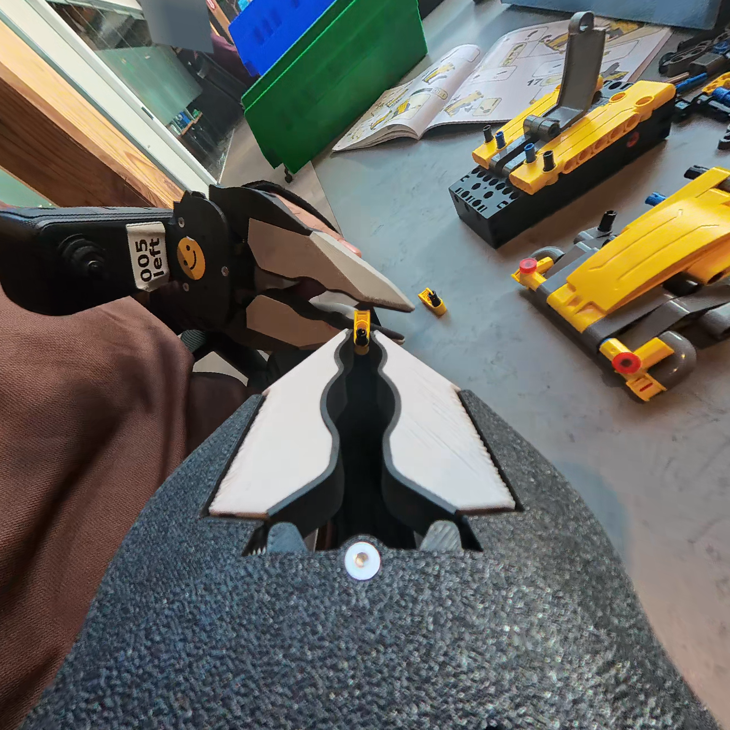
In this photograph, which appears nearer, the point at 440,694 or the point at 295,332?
the point at 440,694

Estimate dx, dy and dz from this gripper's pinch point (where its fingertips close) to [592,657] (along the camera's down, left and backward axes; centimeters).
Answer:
(5.4, -3.1, 11.1)

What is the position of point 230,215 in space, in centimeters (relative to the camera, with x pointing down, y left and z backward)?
(-8.5, 7.6, -17.3)

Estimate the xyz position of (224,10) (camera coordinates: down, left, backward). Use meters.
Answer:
(-4.366, 1.736, -3.775)

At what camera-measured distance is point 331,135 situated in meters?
0.488

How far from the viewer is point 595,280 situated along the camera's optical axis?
0.129 meters

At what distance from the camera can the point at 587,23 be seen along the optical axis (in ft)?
0.487

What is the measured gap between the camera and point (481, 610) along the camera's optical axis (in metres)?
0.046

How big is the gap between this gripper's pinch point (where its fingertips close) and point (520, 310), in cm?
8.9

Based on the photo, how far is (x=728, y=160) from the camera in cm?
14.9

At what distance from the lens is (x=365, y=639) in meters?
0.043

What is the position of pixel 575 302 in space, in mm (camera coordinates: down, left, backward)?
(-27, -92, -134)

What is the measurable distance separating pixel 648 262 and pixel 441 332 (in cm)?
9.7

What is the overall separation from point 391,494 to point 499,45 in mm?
449

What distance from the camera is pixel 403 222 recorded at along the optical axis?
0.271 meters

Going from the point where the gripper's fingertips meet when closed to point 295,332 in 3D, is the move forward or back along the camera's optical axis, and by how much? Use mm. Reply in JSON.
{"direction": "forward", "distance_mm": 26}

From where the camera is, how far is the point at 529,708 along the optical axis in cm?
3.8

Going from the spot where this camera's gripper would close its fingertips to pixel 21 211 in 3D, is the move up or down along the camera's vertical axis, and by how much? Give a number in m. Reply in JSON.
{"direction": "up", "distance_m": 0.050}

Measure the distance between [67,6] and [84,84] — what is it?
2310mm

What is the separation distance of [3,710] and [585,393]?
0.292 metres

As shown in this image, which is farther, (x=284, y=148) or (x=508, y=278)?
(x=284, y=148)

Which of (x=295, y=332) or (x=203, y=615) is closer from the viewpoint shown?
(x=203, y=615)

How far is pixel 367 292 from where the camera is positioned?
0.152 meters

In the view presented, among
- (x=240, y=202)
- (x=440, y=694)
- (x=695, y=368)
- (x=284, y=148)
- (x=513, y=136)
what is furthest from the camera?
(x=284, y=148)

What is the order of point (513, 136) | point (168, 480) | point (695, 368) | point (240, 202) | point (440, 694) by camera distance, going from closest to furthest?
point (440, 694) < point (168, 480) < point (695, 368) < point (240, 202) < point (513, 136)

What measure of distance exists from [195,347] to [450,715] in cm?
47.9

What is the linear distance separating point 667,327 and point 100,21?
310.08 inches
